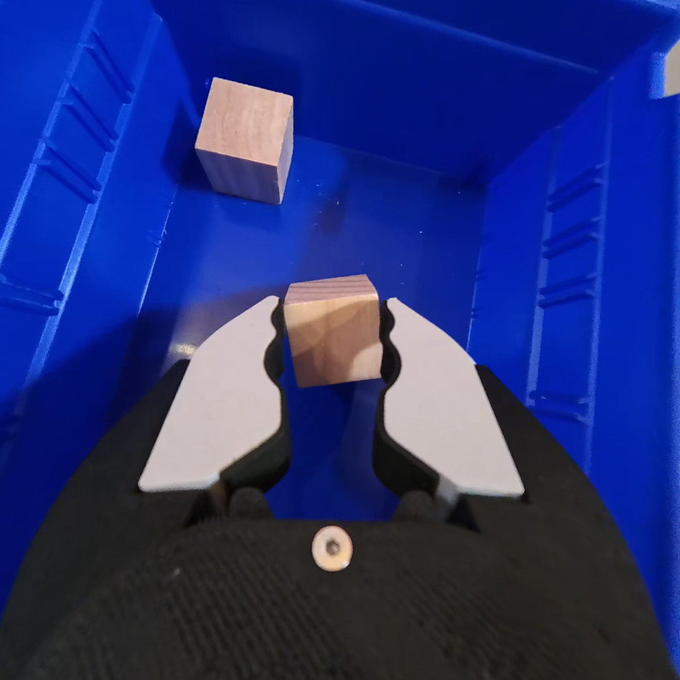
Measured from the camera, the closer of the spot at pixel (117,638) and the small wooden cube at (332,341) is the spot at pixel (117,638).
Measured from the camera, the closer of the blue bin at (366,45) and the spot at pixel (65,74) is the spot at pixel (65,74).
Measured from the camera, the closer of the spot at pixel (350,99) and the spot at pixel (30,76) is the spot at pixel (30,76).
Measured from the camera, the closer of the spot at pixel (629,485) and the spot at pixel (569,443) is the spot at pixel (629,485).
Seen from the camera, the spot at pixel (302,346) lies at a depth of 136 mm.
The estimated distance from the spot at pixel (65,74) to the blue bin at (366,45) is 116 mm.
